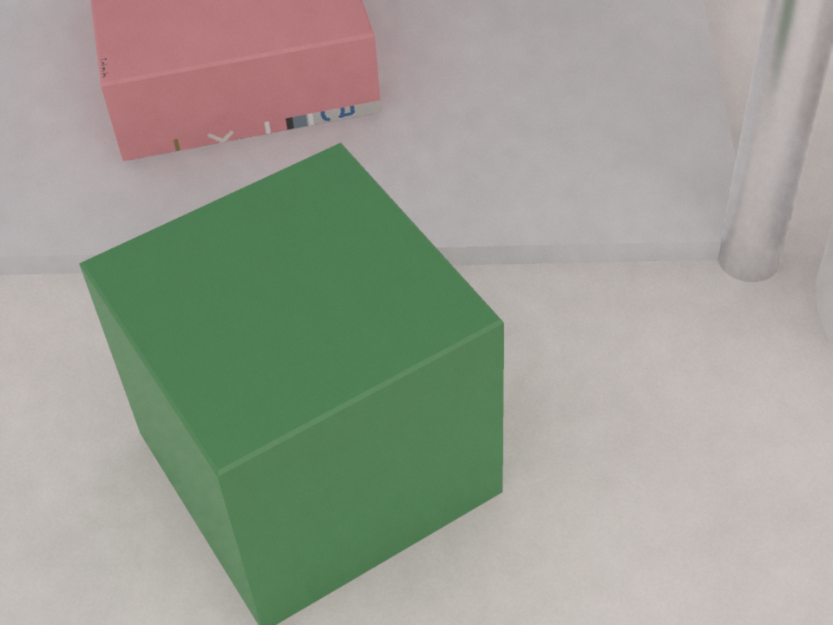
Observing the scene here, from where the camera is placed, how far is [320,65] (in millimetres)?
361

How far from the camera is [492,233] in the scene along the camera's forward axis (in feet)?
1.140

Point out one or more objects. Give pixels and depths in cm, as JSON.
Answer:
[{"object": "block", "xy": [306, 377], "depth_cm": 25.0}]

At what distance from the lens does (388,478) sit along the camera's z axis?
27.1cm

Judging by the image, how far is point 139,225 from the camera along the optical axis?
13.99 inches

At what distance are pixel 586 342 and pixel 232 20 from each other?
13.2 cm

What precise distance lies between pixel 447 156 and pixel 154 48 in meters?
0.085

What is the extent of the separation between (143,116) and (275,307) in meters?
0.122

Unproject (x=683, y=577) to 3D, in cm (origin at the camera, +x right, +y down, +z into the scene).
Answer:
(5.8, 5.8, 28.9)

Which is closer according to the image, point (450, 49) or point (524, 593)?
point (524, 593)

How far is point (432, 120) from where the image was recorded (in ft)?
1.237

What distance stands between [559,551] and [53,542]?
4.53 inches

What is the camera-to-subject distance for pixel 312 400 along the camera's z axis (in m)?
0.246

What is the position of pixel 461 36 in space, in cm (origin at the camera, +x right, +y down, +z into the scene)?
(1.4, -8.3, 40.0)

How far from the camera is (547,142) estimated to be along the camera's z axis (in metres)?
0.369

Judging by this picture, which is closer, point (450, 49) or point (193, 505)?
point (193, 505)

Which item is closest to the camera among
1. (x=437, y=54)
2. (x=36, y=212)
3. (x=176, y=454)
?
(x=176, y=454)

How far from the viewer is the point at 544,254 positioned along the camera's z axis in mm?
347
